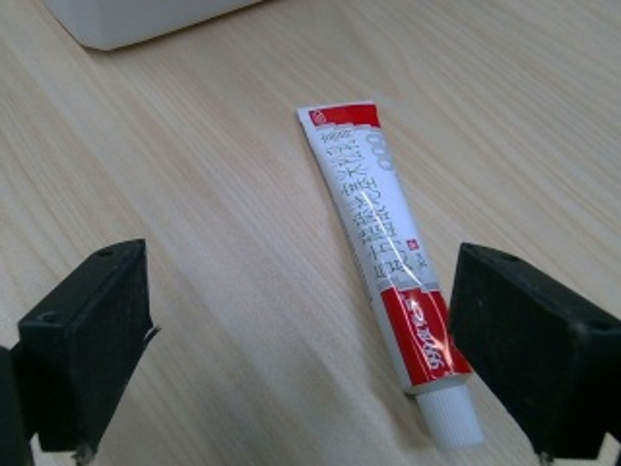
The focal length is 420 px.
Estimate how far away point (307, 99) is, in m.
0.19
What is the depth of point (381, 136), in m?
0.17
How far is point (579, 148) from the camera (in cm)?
20.8
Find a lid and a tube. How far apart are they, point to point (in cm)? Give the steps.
Lid: at (447, 410), depth ~ 12.1 cm
Tube: at (342, 127), depth ~ 17.2 cm
Offset across the image ~ 9.7 cm
Depth offset = 17.2 - 12.1 = 5.1 cm
Distance = sqrt(offset across the image**2 + depth offset**2) = sqrt(9.7**2 + 5.1**2) = 11.0 cm
